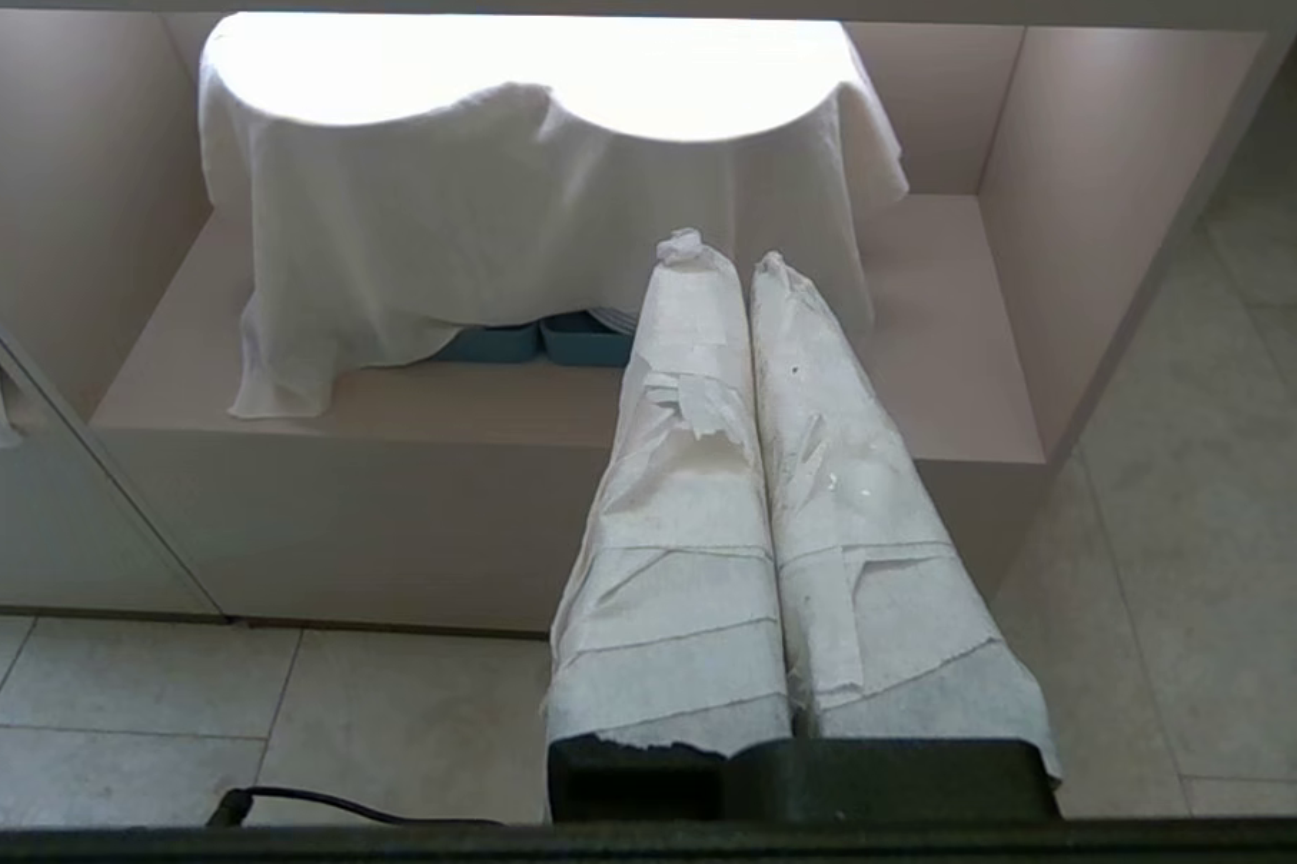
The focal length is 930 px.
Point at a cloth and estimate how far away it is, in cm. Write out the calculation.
Location: (459, 160)
Opposite edges: (244, 218), (896, 143)
Size in the image = √((896 − 244)² + (218 − 143)²) = 656 px
True size ≈ 51.9 cm
Distance = focal length × true size / size in the image = 930 × 51.9 / 656 = 73.6 cm
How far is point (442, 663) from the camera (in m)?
1.071
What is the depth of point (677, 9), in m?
0.472
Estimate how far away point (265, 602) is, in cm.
103.7
